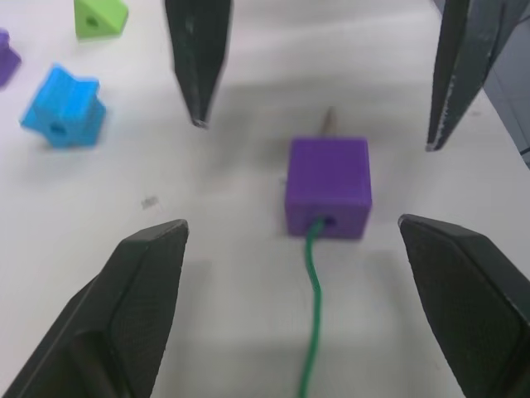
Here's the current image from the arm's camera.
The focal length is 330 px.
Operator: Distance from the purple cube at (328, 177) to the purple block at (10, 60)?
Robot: About 9.7 inches.
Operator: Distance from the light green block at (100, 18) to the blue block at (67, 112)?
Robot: About 4.5 inches.
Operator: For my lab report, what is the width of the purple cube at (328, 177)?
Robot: About 1.1 inches.
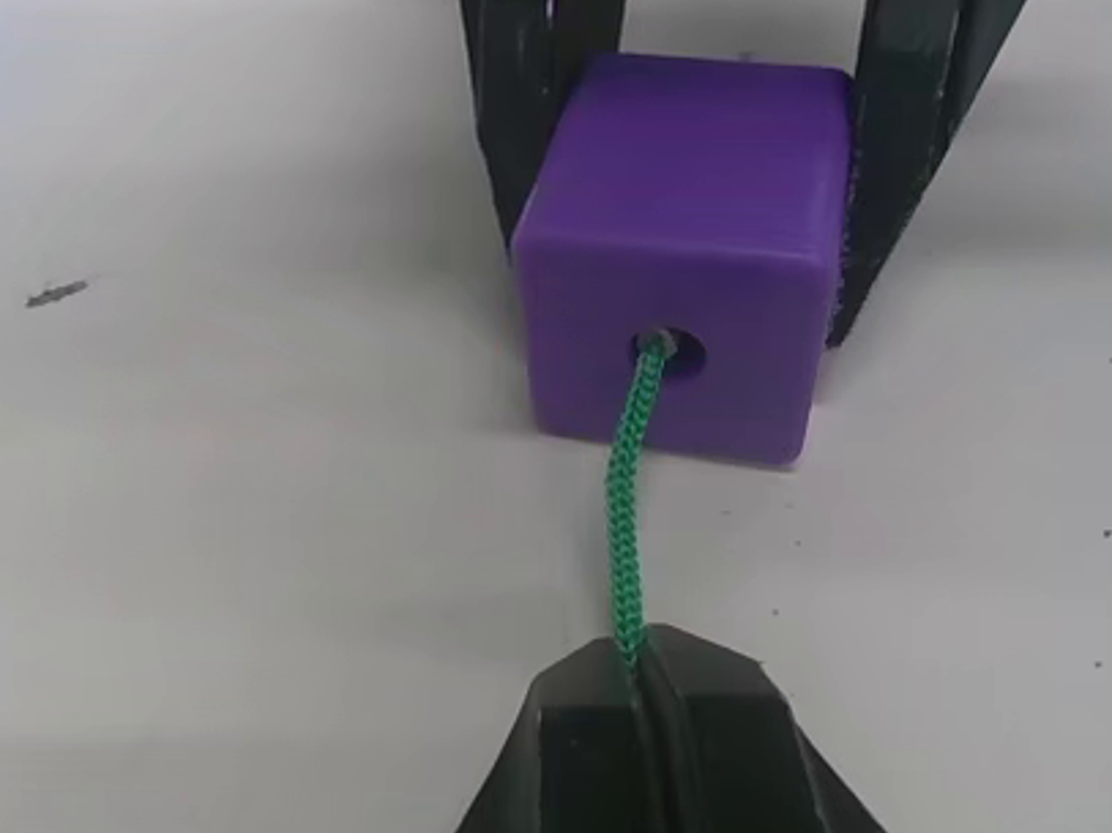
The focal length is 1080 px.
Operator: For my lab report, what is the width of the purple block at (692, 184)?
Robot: About 1.1 inches.
